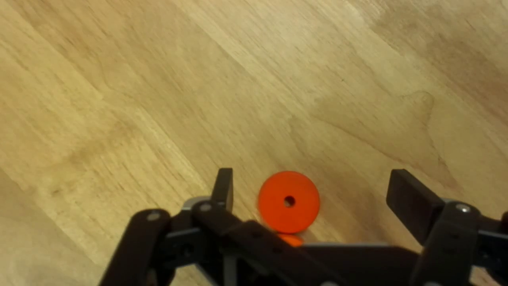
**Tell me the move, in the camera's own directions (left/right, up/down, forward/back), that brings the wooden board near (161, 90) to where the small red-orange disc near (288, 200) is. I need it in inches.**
3.2 inches right; 2.7 inches down; 0.4 inches back

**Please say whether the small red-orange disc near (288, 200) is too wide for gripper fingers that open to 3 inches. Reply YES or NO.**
NO

